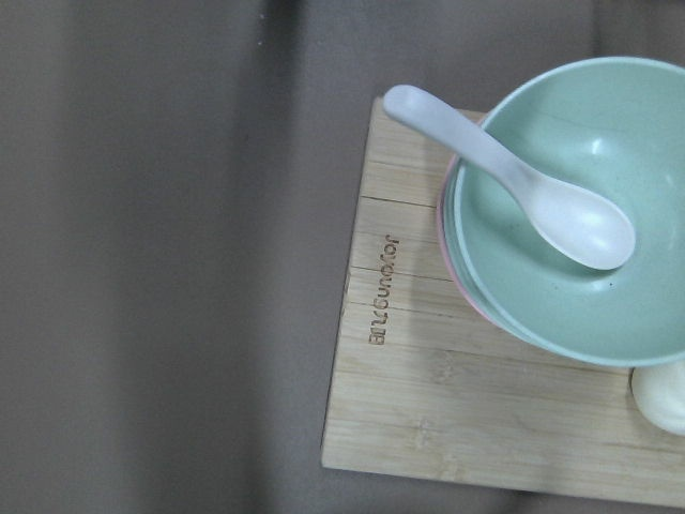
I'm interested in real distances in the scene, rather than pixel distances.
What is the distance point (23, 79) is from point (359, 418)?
12.06 inches

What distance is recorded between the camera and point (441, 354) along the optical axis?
0.326 m

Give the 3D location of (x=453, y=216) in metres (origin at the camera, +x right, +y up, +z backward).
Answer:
(0.051, 0.018, -0.230)

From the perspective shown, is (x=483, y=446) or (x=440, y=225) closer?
(x=440, y=225)

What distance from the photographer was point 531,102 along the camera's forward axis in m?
0.235

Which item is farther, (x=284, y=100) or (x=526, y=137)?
(x=284, y=100)

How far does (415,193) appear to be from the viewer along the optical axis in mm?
318

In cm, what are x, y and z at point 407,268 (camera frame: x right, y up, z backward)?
(4.1, -0.8, -32.1)

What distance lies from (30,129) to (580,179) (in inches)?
13.09

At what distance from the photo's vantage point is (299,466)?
334 mm

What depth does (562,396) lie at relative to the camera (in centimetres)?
33.1

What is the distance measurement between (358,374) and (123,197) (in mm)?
190

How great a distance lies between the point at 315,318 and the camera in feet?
1.077

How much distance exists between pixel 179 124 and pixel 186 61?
40mm

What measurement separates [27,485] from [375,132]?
12.95 inches

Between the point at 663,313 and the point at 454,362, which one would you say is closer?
the point at 663,313

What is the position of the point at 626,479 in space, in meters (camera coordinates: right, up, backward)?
(0.194, -0.153, -0.337)

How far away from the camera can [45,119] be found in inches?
12.39

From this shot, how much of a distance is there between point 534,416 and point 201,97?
0.992 ft

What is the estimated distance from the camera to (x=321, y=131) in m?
0.321

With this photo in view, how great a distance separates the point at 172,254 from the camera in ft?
1.059
